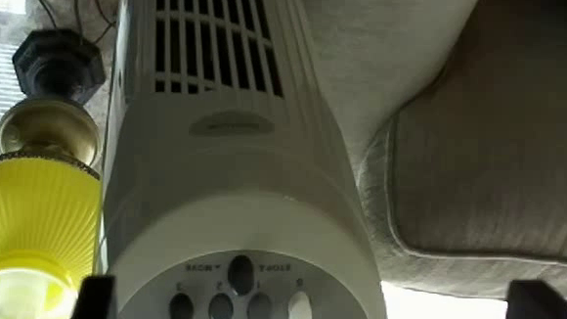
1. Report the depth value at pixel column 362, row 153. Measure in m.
1.062 m
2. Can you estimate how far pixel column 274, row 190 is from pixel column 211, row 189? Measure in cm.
2.7 cm
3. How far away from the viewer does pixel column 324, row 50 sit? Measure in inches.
37.5 in
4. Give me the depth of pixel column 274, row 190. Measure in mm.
308 mm
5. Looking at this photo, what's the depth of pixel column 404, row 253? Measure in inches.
38.3 in
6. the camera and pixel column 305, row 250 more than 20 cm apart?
yes
